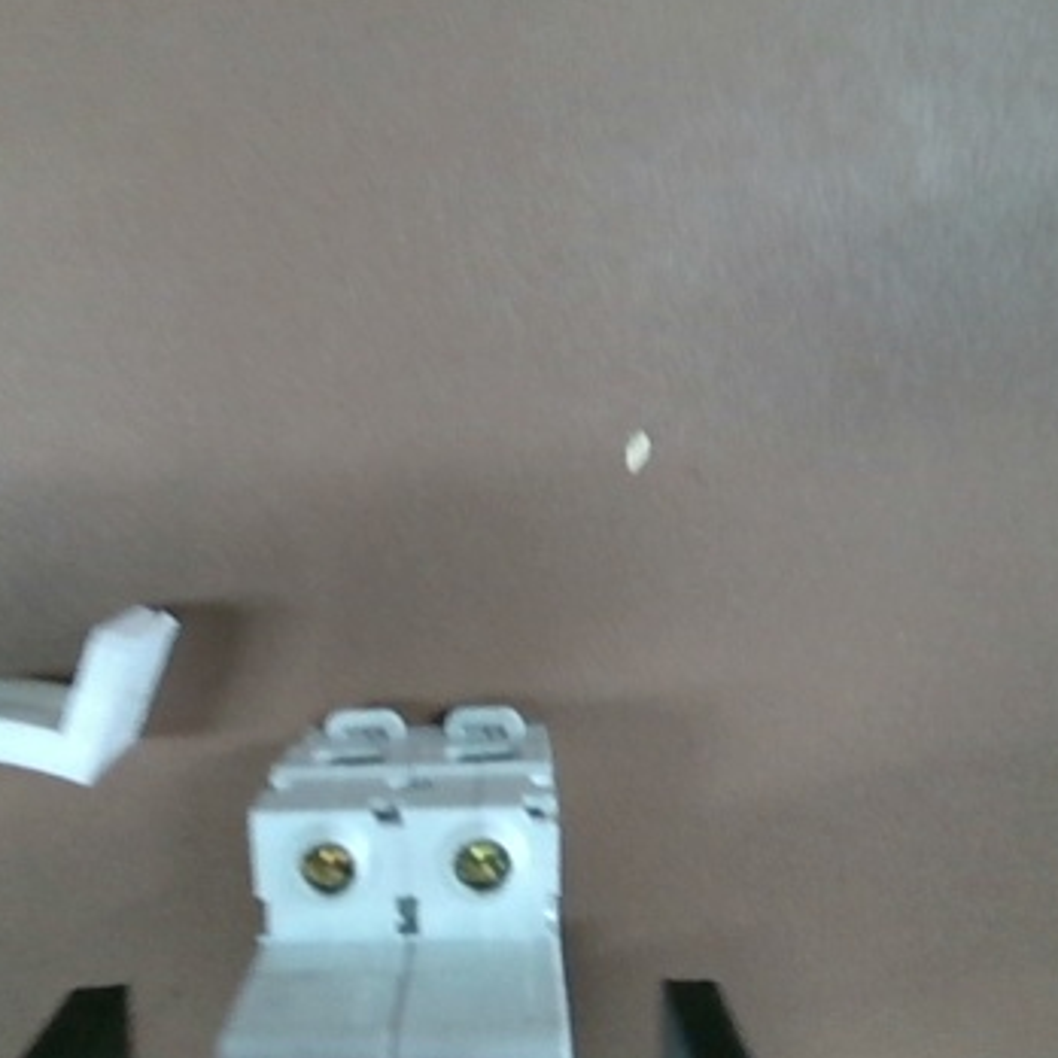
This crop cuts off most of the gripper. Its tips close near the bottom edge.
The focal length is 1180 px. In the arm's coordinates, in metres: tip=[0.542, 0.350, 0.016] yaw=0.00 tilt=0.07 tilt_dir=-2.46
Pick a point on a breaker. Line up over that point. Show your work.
Breaker: at (399, 928)
Going straight down, the gripper lands at: (395, 1026)
Error right in the picture ≈ 0.004 m
Error up in the picture ≈ 0.026 m
Picture right, in the arm's axes = (cos(yaw), sin(yaw)) = (cos(0.00), sin(0.00)) = (1.000, 0.000)
Picture up, in the arm's axes = (-sin(yaw), cos(yaw)) = (0.000, 1.000)
Move = error right × picture right + error up × picture up = 0.004 × (1.000, 0.000) + 0.026 × (0.000, 1.000) = (0.004, 0.026) m
New position = tip + move = (0.542, 0.350) + (0.004, 0.026) = (0.546, 0.376) m
Distance to move = √(0.004² + 0.026²) = 0.026 m
Lined up before moving (within 0.02 m)? 0.026 ≥ 0.02, so no
